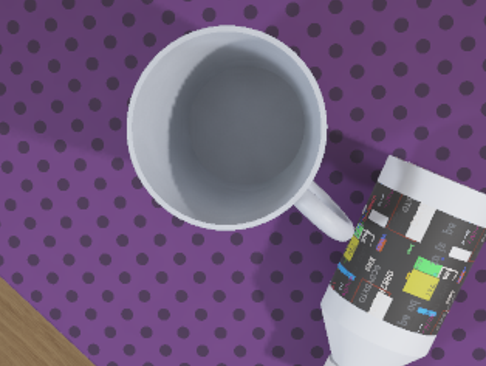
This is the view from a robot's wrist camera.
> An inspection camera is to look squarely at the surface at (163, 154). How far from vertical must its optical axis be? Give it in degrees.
approx. 86 deg
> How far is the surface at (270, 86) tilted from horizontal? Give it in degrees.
approx. 0 deg
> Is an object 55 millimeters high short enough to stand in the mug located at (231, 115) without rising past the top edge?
yes
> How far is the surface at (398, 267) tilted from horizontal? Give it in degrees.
approx. 15 deg
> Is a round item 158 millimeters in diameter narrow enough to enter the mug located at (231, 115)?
no
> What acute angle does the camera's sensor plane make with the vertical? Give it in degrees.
approx. 82 deg
